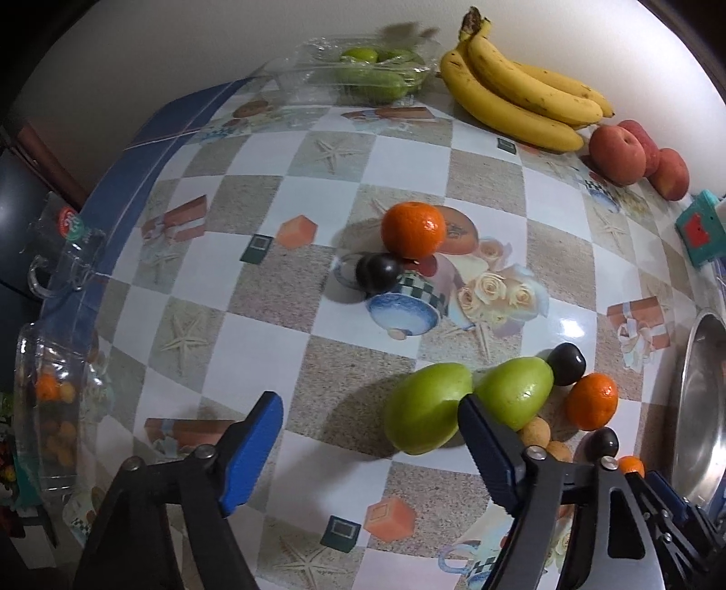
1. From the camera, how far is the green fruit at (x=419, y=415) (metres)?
about 0.120 m
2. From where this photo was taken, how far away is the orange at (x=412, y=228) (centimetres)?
about 15.2 cm
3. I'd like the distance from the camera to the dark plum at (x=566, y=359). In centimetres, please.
about 13.7 cm
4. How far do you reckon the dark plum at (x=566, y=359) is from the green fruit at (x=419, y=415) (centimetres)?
about 10.0 cm
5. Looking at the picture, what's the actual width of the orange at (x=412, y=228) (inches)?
about 1.6 in
